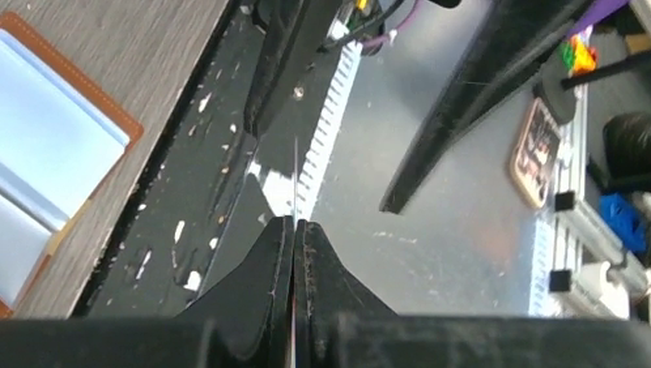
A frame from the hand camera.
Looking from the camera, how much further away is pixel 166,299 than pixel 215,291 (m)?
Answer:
0.258 m.
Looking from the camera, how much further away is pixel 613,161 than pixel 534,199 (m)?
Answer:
2.816 m.
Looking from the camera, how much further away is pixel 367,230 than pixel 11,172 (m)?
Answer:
0.204 m.
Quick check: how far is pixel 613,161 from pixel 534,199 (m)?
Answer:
3.197 m.
